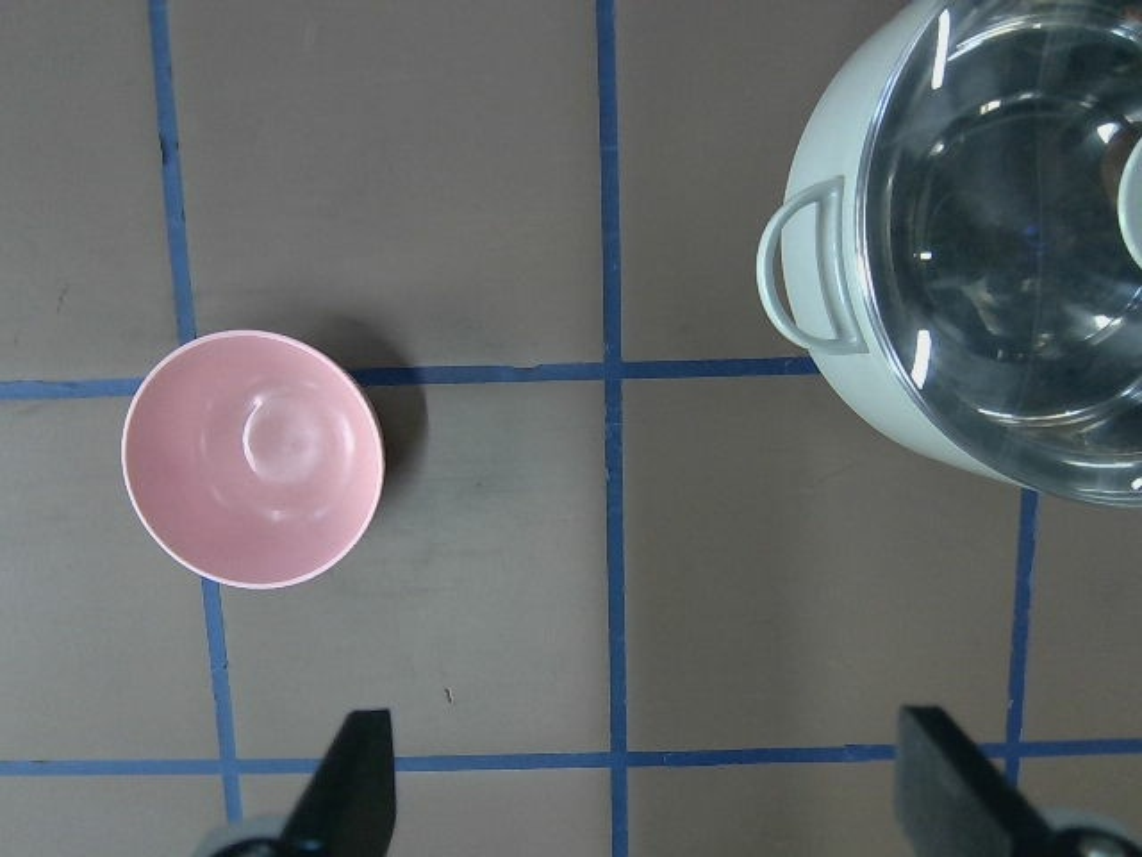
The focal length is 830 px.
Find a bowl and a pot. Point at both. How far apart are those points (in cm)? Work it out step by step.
Bowl: pixel (252, 438), depth ≈ 46.9 cm
Pot: pixel (957, 224), depth ≈ 40.9 cm
Gap across the image ≈ 38.8 cm
Depth gap = 46.9 - 40.9 = 6.0 cm
Total distance = √(gap across the image² + depth gap²) = √(38.8² + 6.0²) = 39.3 cm
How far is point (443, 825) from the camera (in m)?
0.515
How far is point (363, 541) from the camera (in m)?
0.487
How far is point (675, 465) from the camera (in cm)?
47.7
